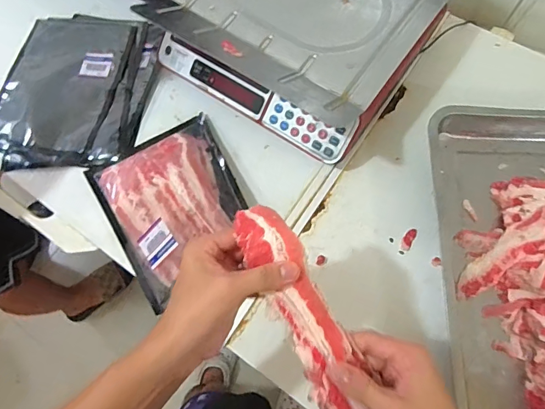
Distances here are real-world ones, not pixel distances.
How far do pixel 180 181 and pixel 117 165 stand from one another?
0.103 metres

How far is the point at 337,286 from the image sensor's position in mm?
567

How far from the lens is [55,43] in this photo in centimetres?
71.9

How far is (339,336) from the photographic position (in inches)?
15.19

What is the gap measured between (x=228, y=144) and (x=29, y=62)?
391 mm

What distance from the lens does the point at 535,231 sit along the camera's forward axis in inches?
20.57

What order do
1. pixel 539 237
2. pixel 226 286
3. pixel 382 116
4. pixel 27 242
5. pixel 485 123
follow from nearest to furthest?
pixel 226 286 < pixel 539 237 < pixel 485 123 < pixel 382 116 < pixel 27 242

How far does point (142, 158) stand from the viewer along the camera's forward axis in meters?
0.617

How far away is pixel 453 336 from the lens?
0.512 meters

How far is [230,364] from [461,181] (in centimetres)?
113.4

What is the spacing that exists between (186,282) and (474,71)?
0.567 meters

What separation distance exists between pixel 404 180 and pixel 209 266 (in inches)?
13.58

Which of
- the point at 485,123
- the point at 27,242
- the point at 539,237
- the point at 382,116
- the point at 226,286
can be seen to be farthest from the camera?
the point at 27,242

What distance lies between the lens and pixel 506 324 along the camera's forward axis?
535mm

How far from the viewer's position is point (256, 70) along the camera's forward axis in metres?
0.589

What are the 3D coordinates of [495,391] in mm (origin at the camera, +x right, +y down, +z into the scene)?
(265, 219, 517)

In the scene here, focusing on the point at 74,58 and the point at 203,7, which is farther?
the point at 74,58

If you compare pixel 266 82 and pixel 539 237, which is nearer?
pixel 539 237

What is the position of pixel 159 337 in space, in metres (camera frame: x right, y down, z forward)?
(-0.096, 0.111, 0.371)

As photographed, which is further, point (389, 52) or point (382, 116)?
point (382, 116)

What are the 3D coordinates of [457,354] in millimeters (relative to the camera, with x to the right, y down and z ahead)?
(218, 175, 511)

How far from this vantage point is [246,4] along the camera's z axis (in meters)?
0.607

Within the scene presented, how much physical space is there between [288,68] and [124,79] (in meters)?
0.295
